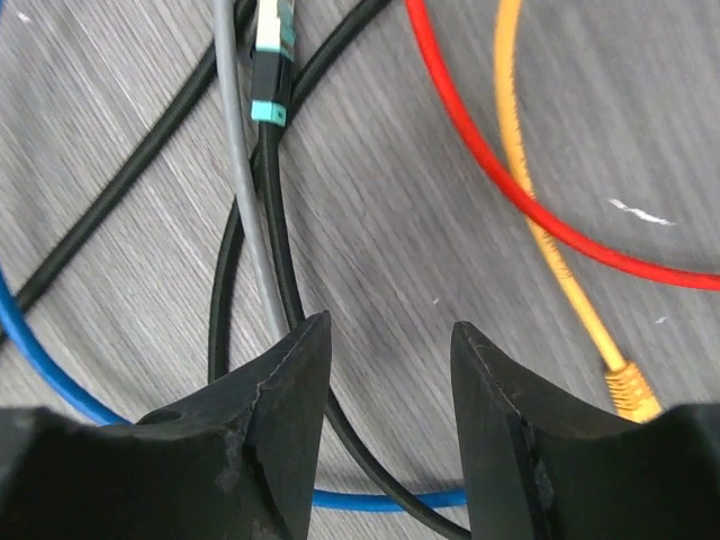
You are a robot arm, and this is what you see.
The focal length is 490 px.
Estimate depth: the point at [118, 141]. In centimeters, please.
17.6
Please report the distance between the lens and the point at [327, 287]. In centimeters, please.
18.2
Depth of the point at [61, 252] from the viewer, in centimeters?
18.0
How far from the camera would you say the point at [450, 133] is, in centimeters?
16.7
Any idea how far the point at [206, 245] is from the point at [61, 252], in centimeters?
5.1
The point at [241, 302] closer than 44 centimeters to the lens?
Yep
Find the distance between the point at [516, 200] and the point at [118, 141]. In centimeters, please.
14.0
Depth reading at the point at [516, 200], in centimeters?
16.2
